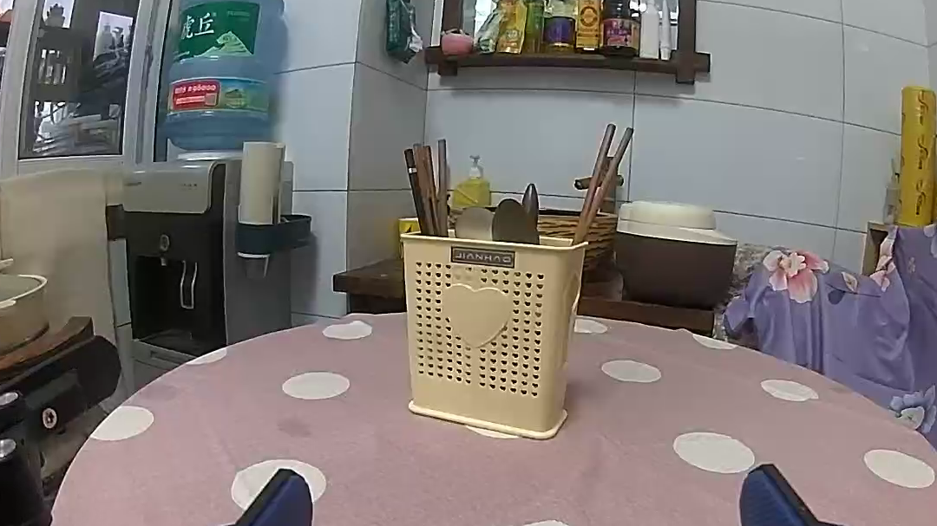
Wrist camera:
Prompt: Looking at the picture, what's the actual width of the cream perforated utensil holder?
1. 197 millimetres
2. 136 millimetres
Response: 2

